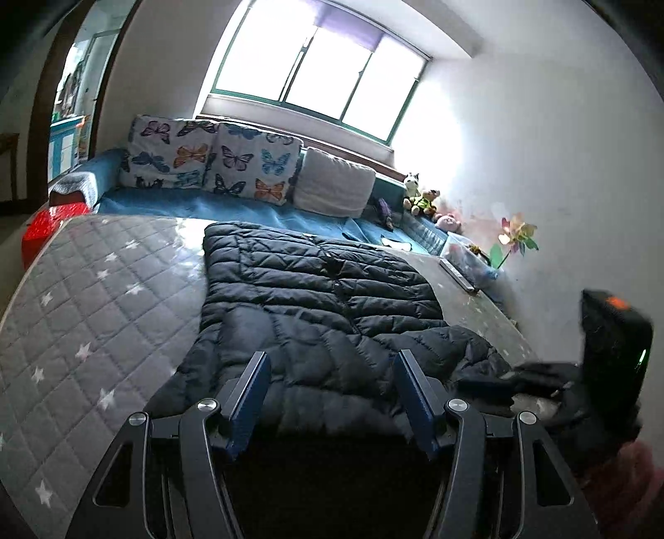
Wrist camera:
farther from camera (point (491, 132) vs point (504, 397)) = Point (491, 132).
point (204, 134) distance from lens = 137.3 cm.
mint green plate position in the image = Not in view.
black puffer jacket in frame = Yes.
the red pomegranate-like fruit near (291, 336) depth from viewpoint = Not found.
